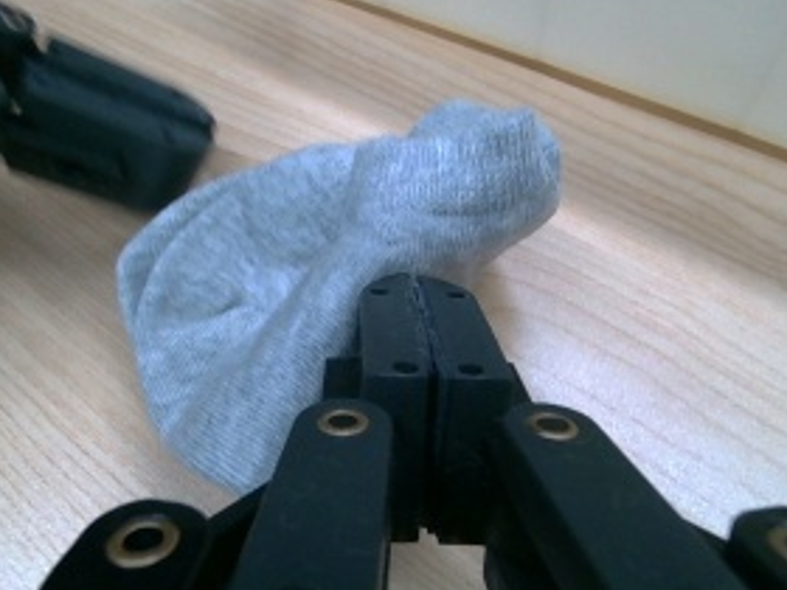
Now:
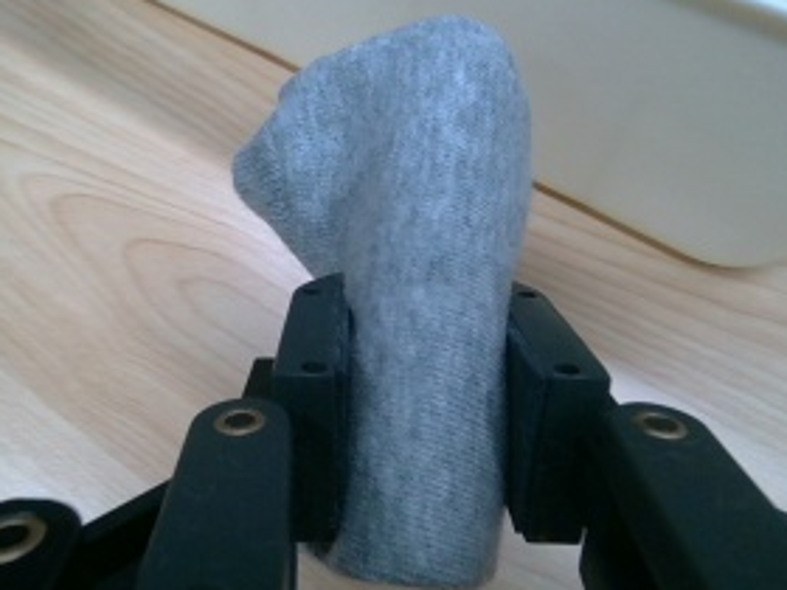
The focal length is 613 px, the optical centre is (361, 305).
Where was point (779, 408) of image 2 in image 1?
out of view
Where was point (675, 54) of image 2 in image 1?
out of view
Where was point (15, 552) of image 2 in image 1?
on the gripper
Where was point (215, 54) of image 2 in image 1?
[470, 67]
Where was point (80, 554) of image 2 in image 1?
on the gripper
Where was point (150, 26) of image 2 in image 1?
[392, 41]
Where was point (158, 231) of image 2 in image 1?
hidden
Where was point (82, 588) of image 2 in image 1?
on the gripper
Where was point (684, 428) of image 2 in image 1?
on the gripper
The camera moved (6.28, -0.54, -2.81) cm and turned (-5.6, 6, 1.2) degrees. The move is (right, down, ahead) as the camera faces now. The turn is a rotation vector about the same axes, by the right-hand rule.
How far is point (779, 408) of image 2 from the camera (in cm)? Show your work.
In image 1: out of view, so can't triangulate
Depth ≈ 15.2 cm
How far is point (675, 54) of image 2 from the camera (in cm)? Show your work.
In image 1: out of view, so can't triangulate
Depth ≈ 12.2 cm
